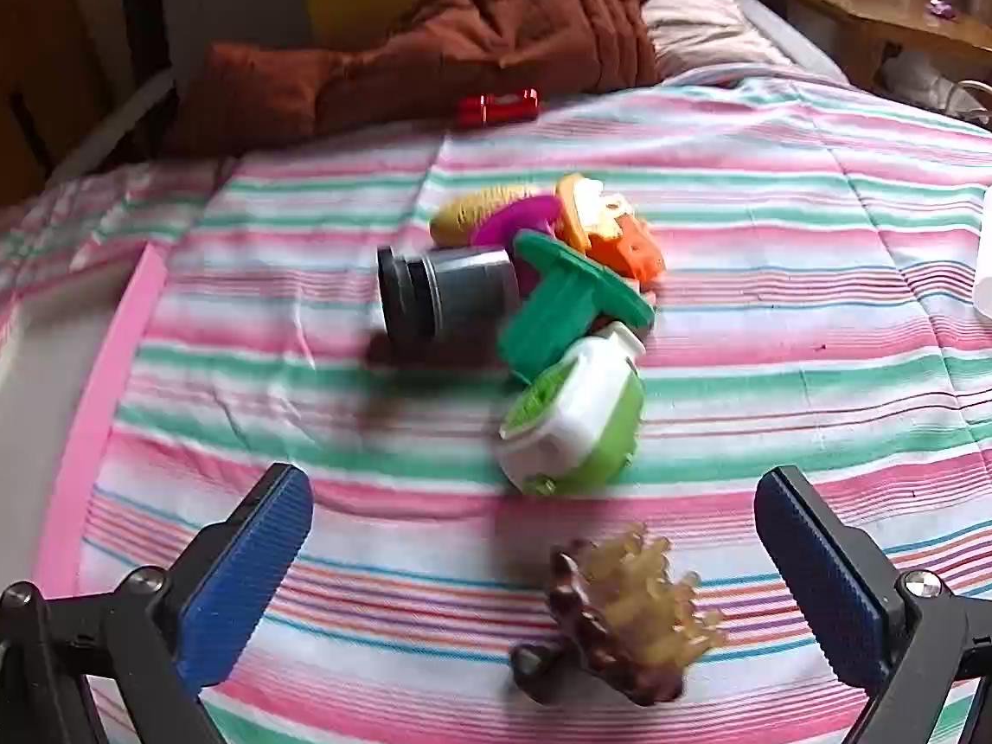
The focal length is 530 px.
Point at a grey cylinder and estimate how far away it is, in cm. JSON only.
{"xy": [442, 290], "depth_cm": 24.6}
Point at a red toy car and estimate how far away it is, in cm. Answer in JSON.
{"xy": [498, 107], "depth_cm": 42.0}
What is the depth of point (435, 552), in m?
0.195
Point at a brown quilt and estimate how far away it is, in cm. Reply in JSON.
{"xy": [501, 25], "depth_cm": 46.0}
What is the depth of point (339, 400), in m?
0.250
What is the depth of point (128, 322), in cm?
27.1
